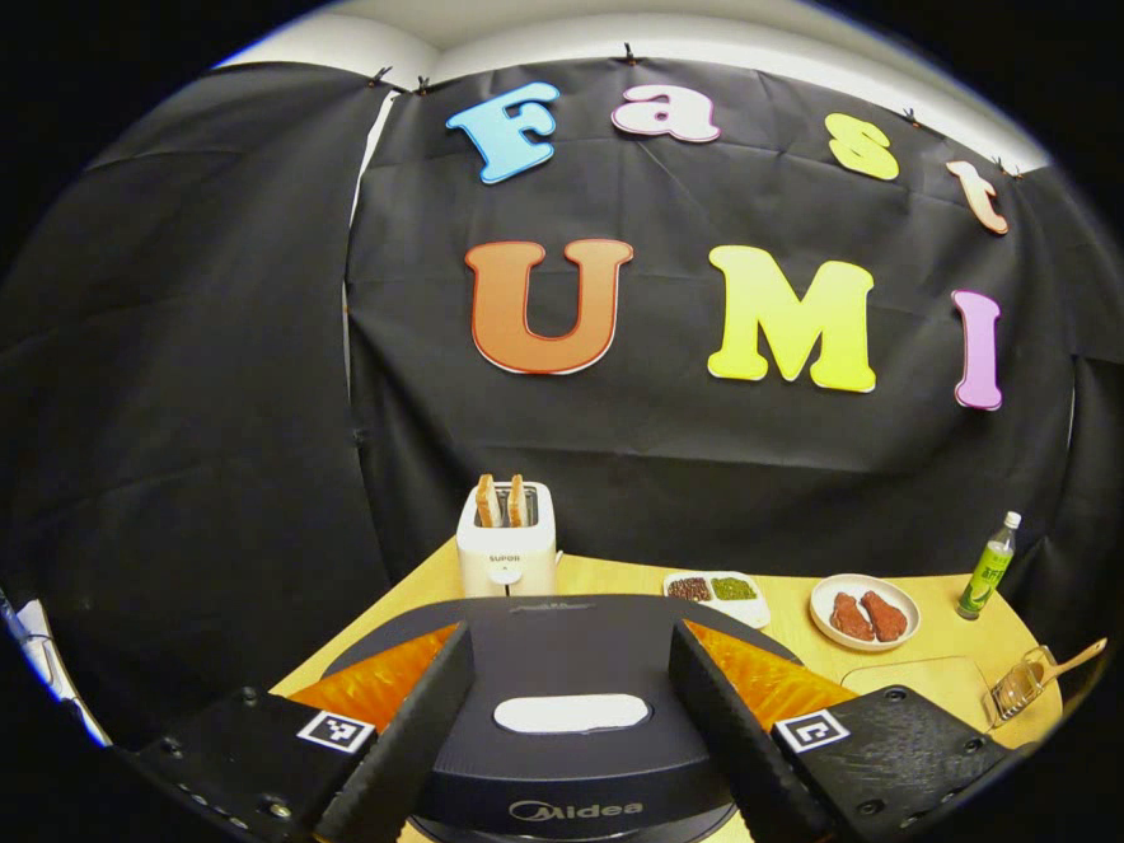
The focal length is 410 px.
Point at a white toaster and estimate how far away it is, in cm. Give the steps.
Location: (507, 547)
Edges: (456, 541), (554, 537)
Apparent span = sqrt((554 - 456)^2 + (541 - 537)^2) = 98 px
True span: about 11.6 cm
Depth = focal length * true span / apparent span = 410 * 11.6 / 98 = 48.5 cm
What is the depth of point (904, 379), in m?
0.567
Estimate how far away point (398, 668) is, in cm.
10.4
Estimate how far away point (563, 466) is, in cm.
72.4
